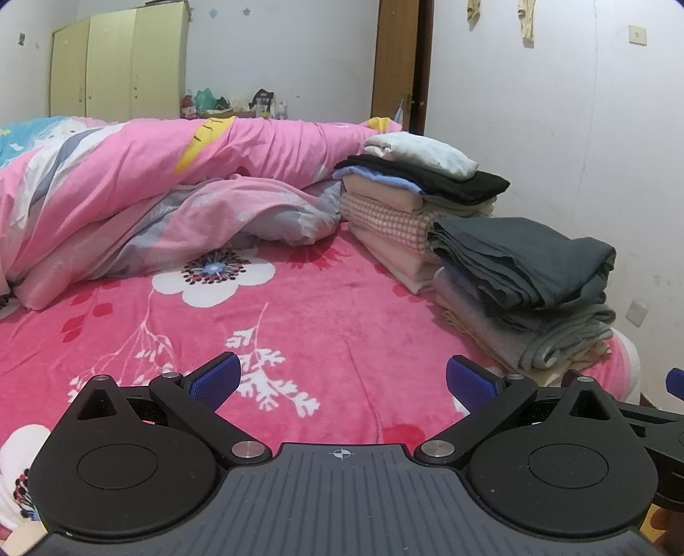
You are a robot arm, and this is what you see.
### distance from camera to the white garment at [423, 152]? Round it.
0.52 m

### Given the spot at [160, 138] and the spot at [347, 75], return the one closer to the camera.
the spot at [160, 138]

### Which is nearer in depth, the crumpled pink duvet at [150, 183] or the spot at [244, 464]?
the spot at [244, 464]

